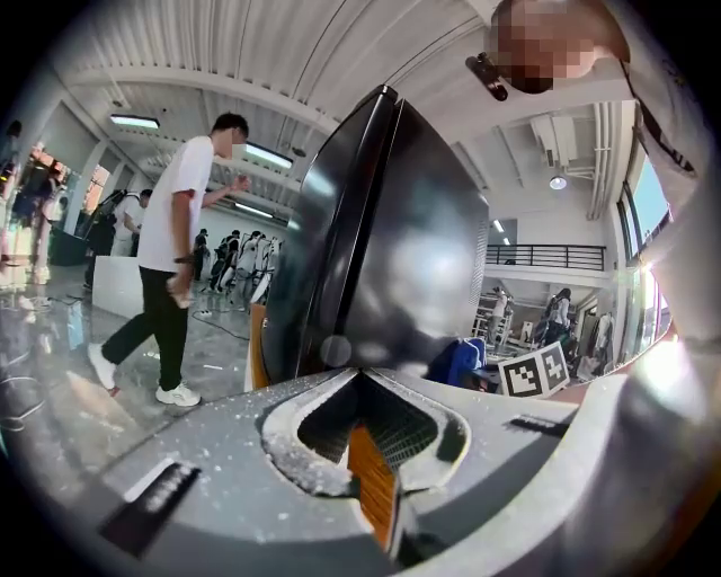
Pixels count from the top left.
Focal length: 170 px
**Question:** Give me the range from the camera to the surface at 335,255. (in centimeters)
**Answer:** 16.2 cm

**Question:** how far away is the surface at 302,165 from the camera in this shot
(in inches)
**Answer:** 107.3 in

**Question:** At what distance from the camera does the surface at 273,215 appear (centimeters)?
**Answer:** 442.7 cm

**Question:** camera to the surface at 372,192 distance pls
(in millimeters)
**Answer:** 169 mm

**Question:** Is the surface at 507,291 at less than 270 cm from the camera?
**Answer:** nope

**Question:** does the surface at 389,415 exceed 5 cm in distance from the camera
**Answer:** yep

